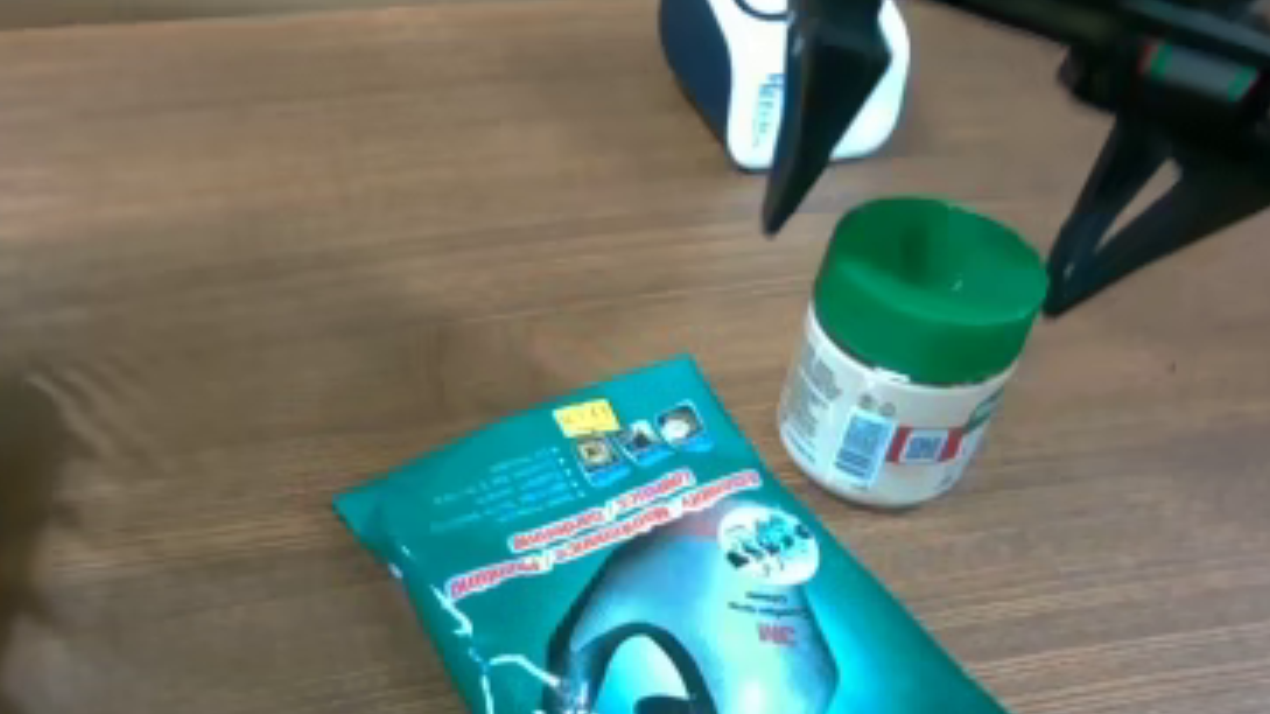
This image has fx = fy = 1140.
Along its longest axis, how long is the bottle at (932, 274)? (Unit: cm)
The physical length of the bottle at (932, 274) comes to roughly 9.8 centimetres.
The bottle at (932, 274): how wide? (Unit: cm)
To grasp the bottle at (932, 274), the gripper must open about 6.3 centimetres.
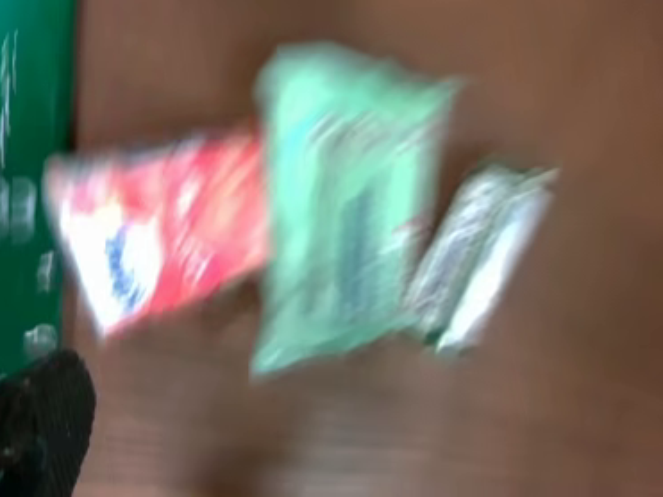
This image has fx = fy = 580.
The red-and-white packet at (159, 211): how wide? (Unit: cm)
To grasp the red-and-white packet at (159, 211), the gripper must open about 6.8 centimetres.
